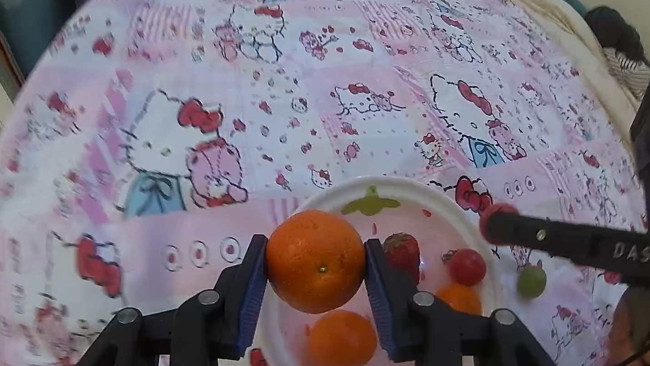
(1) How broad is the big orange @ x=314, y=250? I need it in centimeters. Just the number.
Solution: 3.8
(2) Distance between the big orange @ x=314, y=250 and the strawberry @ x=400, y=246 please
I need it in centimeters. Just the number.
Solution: 11.5
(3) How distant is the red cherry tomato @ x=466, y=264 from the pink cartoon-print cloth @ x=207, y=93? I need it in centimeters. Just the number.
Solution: 27.6
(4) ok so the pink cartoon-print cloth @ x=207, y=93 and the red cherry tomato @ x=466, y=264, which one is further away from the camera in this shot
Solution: pink cartoon-print cloth
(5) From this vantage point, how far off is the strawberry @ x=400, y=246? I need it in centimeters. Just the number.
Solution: 19.3
